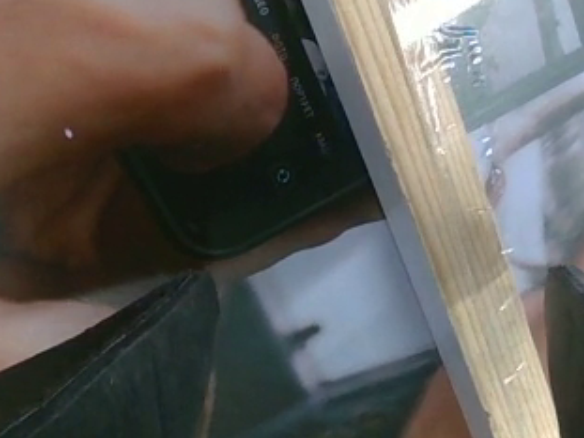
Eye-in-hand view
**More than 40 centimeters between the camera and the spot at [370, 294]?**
no

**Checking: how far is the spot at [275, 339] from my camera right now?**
17.6 centimeters

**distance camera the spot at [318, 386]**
18.2 centimeters

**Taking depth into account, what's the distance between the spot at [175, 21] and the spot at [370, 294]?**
7.1 centimeters

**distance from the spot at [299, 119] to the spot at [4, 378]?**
7.7 centimeters

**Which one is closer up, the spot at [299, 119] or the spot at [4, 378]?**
the spot at [4, 378]

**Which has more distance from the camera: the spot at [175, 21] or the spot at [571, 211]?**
the spot at [571, 211]

